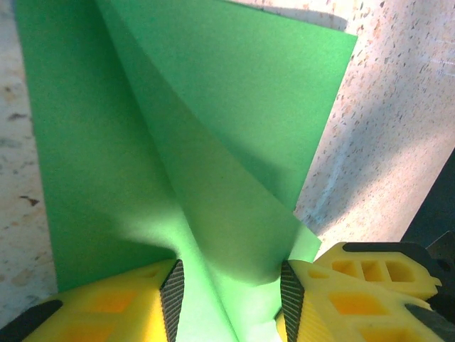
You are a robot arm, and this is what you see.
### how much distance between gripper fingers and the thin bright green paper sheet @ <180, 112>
roughly 0.057 m

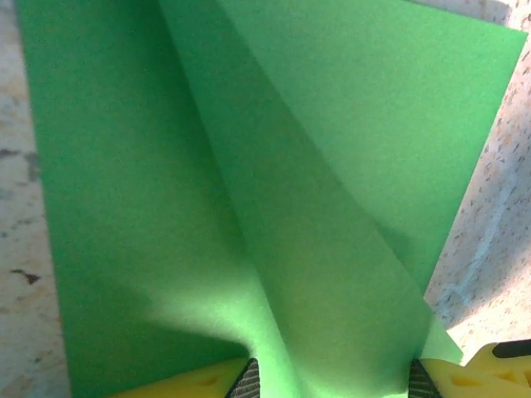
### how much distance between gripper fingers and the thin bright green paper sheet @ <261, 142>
roughly 0.056 m

